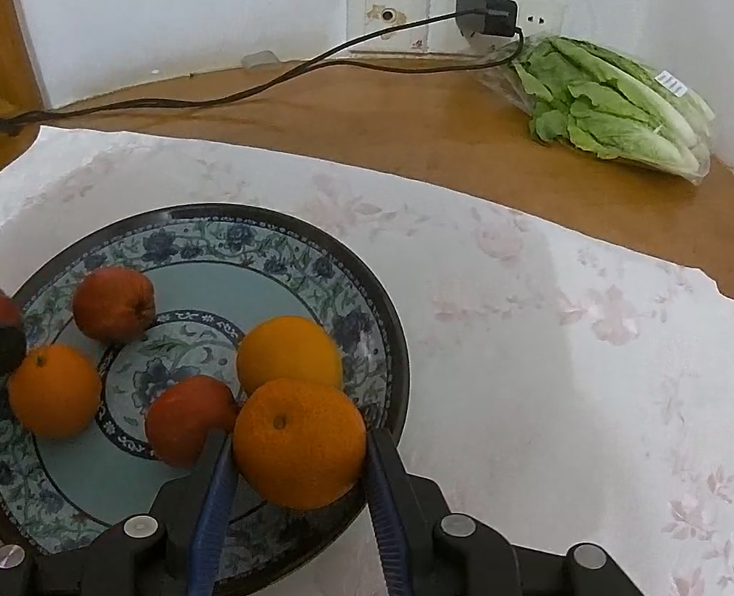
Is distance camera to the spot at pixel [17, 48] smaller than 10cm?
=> no
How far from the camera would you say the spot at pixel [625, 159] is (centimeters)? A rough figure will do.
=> 32cm
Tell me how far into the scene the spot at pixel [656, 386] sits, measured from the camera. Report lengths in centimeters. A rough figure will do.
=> 17cm
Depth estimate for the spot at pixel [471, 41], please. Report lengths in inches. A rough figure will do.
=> 18in
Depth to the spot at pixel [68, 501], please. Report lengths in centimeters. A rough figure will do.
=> 12cm
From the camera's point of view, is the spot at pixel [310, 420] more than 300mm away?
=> no
